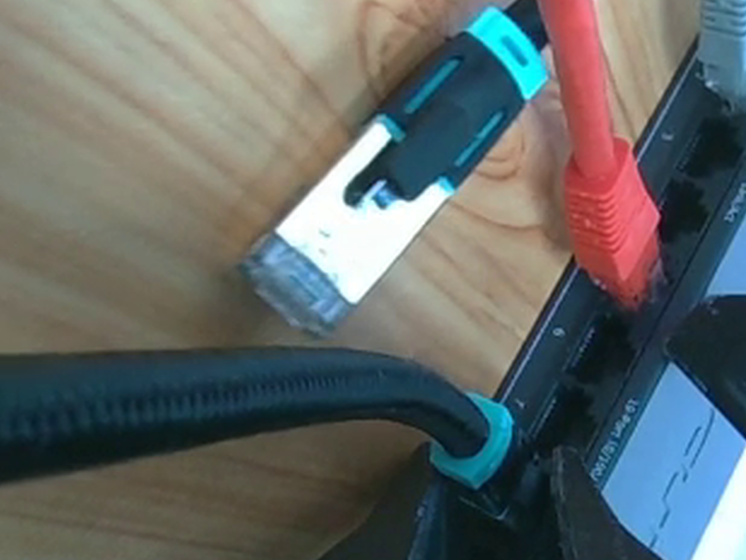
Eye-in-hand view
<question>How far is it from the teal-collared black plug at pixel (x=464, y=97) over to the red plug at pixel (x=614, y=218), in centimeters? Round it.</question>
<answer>Best guess: 4 centimeters.</answer>
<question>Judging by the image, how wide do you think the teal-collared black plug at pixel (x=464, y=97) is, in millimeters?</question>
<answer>12 millimeters wide.</answer>
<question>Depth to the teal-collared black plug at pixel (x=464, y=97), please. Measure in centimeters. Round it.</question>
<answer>Around 10 centimeters.</answer>
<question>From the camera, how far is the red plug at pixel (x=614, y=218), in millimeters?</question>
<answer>142 millimeters or so.</answer>
